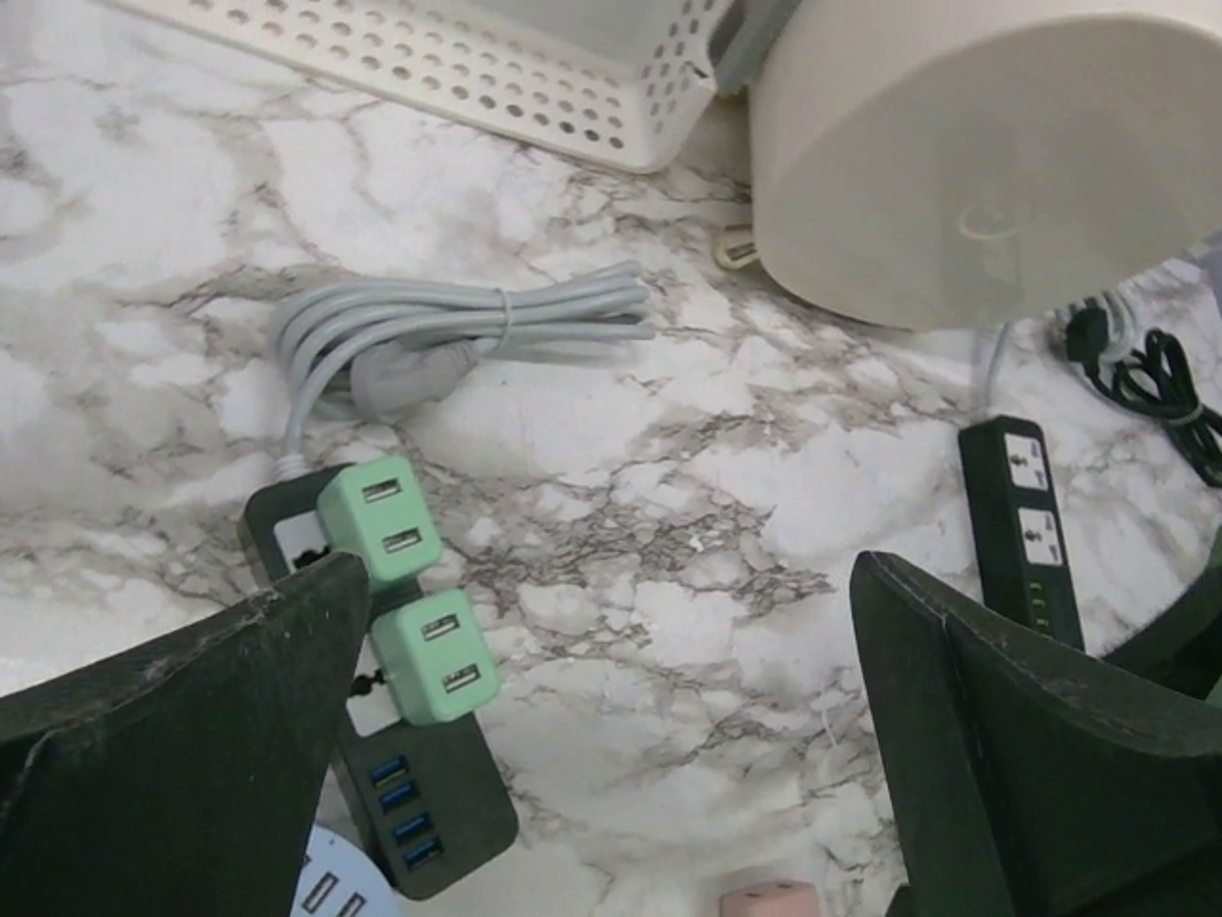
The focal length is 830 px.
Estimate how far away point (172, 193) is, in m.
0.343
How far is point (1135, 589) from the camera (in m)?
0.603
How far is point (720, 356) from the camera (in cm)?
46.7
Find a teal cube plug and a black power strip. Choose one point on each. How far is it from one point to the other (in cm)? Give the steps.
Teal cube plug: at (440, 669), depth ≈ 26.6 cm
Black power strip: at (1024, 572), depth ≈ 49.9 cm
Offset across the image ≈ 29.4 cm
Depth offset = 49.9 - 26.6 = 23.3 cm
Straight-line distance = √(offset across the image² + depth offset²) = √(29.4² + 23.3²) = 37.5 cm
